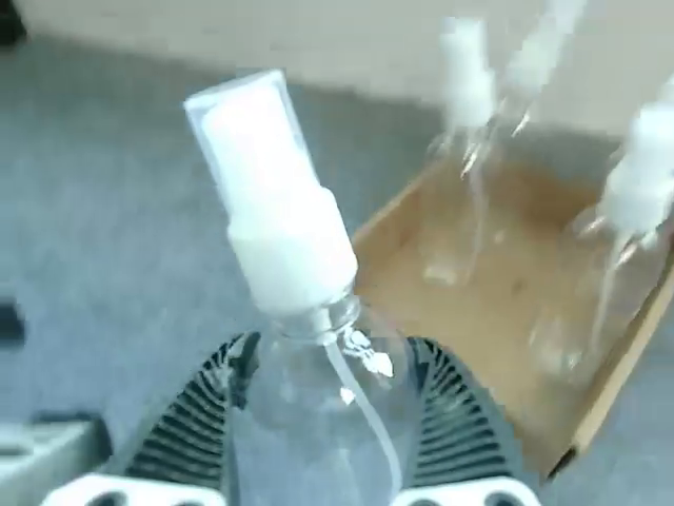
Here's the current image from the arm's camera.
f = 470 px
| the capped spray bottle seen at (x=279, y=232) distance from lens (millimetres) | 83 |
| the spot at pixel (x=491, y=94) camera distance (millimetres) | 223 |
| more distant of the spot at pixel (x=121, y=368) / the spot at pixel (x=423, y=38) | spot at pixel (x=423, y=38) |
